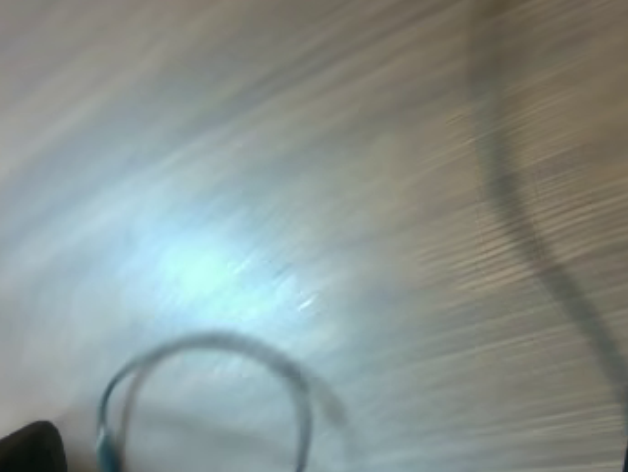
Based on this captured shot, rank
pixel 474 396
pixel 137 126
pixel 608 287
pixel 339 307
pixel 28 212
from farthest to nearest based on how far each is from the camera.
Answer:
pixel 28 212
pixel 137 126
pixel 339 307
pixel 474 396
pixel 608 287

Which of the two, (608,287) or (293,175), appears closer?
(608,287)

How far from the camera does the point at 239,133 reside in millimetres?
365

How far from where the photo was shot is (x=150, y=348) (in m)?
0.413

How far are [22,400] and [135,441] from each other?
11.5cm

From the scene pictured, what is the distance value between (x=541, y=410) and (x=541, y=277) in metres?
0.070

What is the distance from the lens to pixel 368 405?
1.121 ft

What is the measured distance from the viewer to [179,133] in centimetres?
38.5

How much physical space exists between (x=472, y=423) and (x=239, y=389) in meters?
0.149

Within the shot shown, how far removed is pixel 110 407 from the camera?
0.435m

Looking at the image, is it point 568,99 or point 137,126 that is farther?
point 137,126

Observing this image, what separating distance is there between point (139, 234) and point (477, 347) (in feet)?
0.772

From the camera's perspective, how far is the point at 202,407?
0.397m

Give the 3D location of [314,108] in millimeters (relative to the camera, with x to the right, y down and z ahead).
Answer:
(1, -73, 341)

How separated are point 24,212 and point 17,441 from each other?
413 millimetres

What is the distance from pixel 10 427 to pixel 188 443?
178mm

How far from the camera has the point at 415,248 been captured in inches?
12.62

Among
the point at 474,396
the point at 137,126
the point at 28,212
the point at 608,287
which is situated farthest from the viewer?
the point at 28,212

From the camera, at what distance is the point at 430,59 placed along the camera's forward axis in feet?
1.010

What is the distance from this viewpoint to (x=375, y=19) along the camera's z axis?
31.9 centimetres

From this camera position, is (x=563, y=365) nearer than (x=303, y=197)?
Yes

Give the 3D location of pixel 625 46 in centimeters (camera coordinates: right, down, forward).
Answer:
(14.5, -8.9, 26.5)

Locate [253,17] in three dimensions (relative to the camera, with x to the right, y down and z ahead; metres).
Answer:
(-0.035, -0.130, 0.353)
